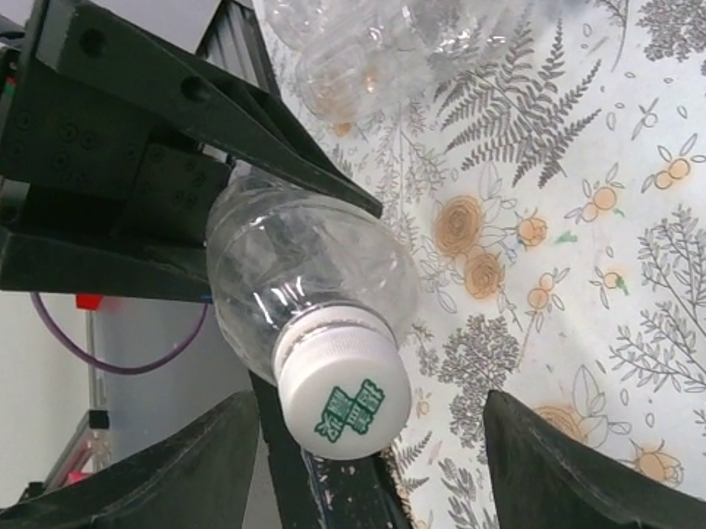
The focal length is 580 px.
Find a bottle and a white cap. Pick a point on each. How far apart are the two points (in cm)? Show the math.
Bottle: pixel (312, 279), depth ≈ 15.5 cm
White cap: pixel (344, 394), depth ≈ 12.6 cm
Difference in the image plane ≈ 3.0 cm
Depth difference = 15.5 - 12.6 = 2.9 cm
Distance = sqrt(difference in the image plane^2 + depth difference^2) = sqrt(3.0^2 + 2.9^2) = 4.2 cm
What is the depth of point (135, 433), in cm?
74.6
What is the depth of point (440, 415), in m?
0.354
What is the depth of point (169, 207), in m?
0.242
